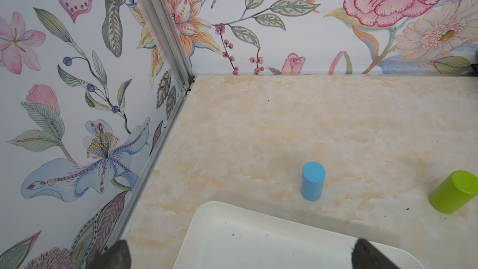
**To put a marker next to the green cylinder at 461,186 on the side nearest the small blue cylinder at 314,174, should it go on the right or left of the green cylinder at 461,186 in the photo?**
left

**Bucketing x into two bins where bin 0 is the right half, which does the green cylinder at 461,186 fall in, column 0 or column 1?**
column 0

